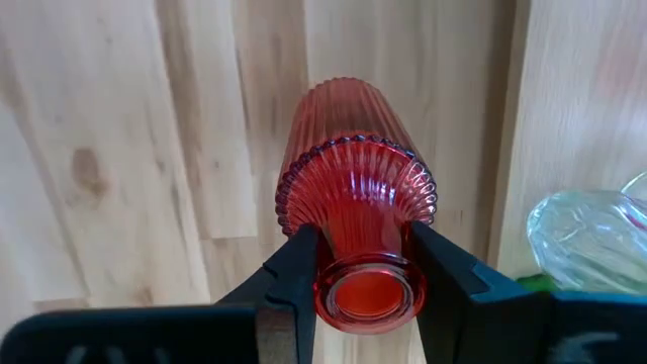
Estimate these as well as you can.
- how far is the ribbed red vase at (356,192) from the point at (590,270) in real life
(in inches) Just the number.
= 5.7
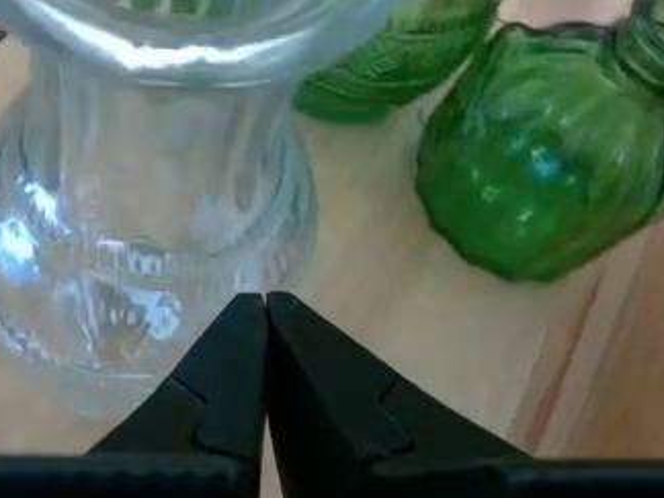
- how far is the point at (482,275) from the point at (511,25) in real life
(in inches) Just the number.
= 2.9
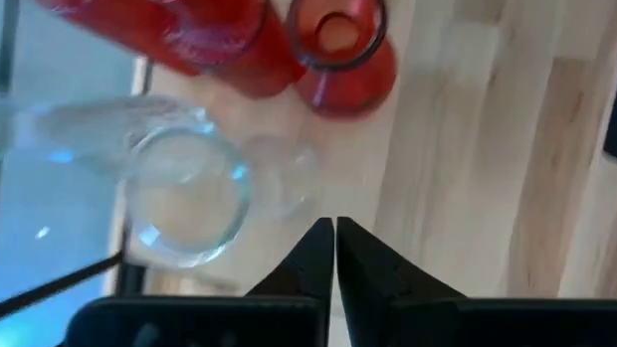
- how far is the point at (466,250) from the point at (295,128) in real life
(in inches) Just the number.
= 6.9
